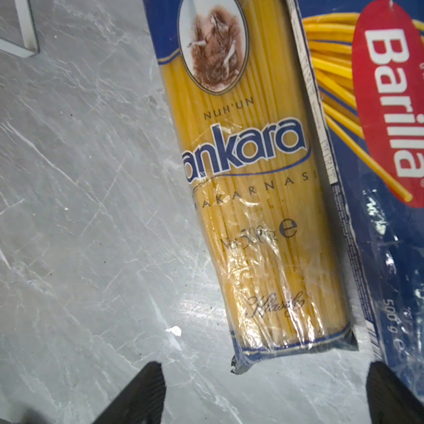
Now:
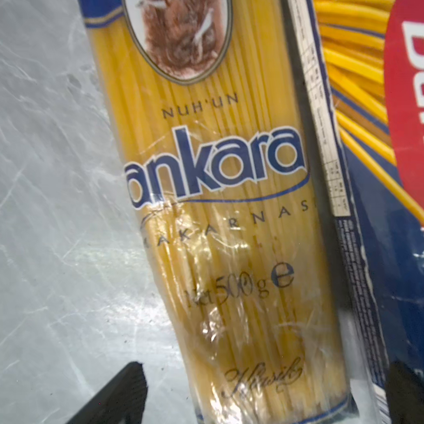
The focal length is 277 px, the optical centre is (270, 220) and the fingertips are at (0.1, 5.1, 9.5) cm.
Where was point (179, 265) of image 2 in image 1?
[216, 221]
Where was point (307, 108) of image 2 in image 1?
[307, 102]
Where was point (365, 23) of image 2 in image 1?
[337, 36]
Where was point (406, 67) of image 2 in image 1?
[369, 64]
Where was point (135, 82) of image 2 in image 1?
[188, 97]
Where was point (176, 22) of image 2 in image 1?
[212, 53]
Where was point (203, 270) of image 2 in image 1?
[232, 225]
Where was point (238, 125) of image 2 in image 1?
[255, 120]
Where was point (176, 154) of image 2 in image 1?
[213, 143]
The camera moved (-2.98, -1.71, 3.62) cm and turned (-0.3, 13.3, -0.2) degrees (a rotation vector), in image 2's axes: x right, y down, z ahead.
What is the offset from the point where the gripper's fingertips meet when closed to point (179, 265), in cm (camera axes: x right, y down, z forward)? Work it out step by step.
In image 1: (216, 221)
Lens distortion: small
Corrected for the turn = (216, 221) rotated by (0.3, -13.3, 0.2) degrees = (145, 219)
Disparity in y = 219 - 265 = -46 px
Pixels from centre = 219 - 220 = -1 px
Depth = (focal length * move down - pixels from centre * move ahead) / disparity = (277 * (-1.71) - (-1) * 3.62) / (-46) = (-473.67 - (-3.62)) / (-46) = -470.05 / (-46) = 10.2 cm
Right of the camera ~ -3.4 cm
Down from the camera ~ 1.5 cm
Offset = (right, down, depth) - fingertips = (-3.4, 1.5, 10.2) - (0.1, 5.1, 9.5) = (-3.5, -3.6, 0.7) cm
Between the fingers? no
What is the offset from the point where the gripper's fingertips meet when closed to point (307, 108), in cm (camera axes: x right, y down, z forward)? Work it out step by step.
In image 1: (307, 102)
Lens distortion: small
Corrected for the turn = (307, 102) rotated by (0.3, -13.3, 0.2) degrees = (243, 101)
Disparity in x = 243 - 307 = -64 px
Pixels from centre = 243 - 270 = -27 px
Depth = (focal length * move right - pixels from centre * move ahead) / disparity = (277 * (-2.98) - (-27) * 3.62) / (-64) = (-825.46 - (-97.74)) / (-64) = -727.72 / (-64) = 11.4 cm
Right of the camera ~ 1.5 cm
Down from the camera ~ -4.3 cm
Offset = (right, down, depth) - fingertips = (1.5, -4.3, 11.4) - (0.1, 5.1, 9.5) = (1.4, -9.4, 1.9) cm
Between the fingers? no
